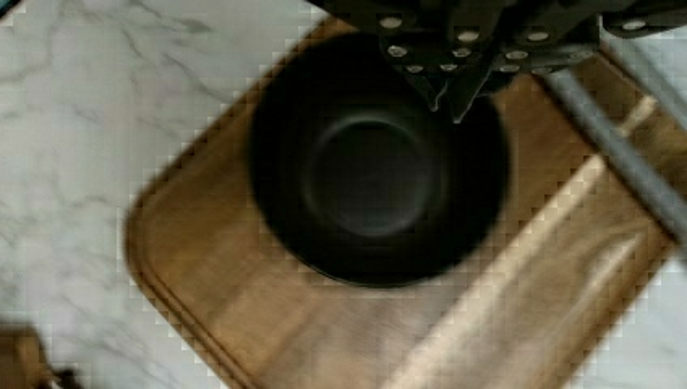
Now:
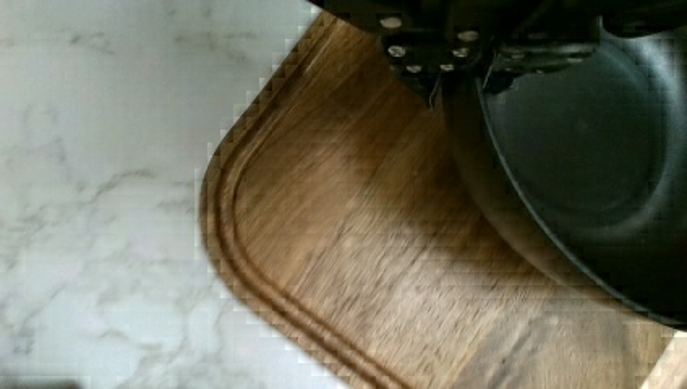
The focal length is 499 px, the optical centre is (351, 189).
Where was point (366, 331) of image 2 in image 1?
[213, 317]
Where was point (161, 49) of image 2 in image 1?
[126, 124]
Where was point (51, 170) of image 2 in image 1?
[46, 190]
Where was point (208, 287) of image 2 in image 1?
[123, 275]
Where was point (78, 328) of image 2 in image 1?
[42, 289]
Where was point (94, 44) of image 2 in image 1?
[88, 116]
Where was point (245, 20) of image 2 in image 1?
[181, 112]
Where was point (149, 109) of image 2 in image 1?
[112, 160]
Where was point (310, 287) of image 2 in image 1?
[182, 283]
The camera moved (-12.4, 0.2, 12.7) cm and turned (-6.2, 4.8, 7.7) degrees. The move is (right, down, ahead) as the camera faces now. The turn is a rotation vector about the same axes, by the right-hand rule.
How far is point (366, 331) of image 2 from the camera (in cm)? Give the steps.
Same point in image 1: (213, 317)
Lens distortion: small
Corrected for the turn = (213, 317) rotated by (6.2, -4.8, -7.7) degrees = (186, 283)
Disparity in x = 186 − 366 = -180 px
Pixels from centre = 186 − 351 = -165 px
Depth = (focal length × move right − pixels from centre × move ahead) / disparity = (499 × (-12.4) − (-165) × 12.7) / (-180) = (-6187.6 − (-2095.5)) / (-180) = -4092.1 / (-180) = 22.7 cm
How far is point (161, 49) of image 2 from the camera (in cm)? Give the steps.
Same point in image 1: (126, 124)
Lens distortion: small
Corrected for the turn = (126, 124) rotated by (6.2, -4.8, -7.7) degrees = (58, 100)
Disparity in x = 58 − 161 = -103 px
Pixels from centre = 58 − 351 = -293 px
Depth = (focal length × move right − pixels from centre × move ahead) / disparity = (499 × (-12.4) − (-293) × 12.7) / (-103) = (-6187.6 − (-3721.1)) / (-103) = -2466.5 / (-103) = 23.9 cm
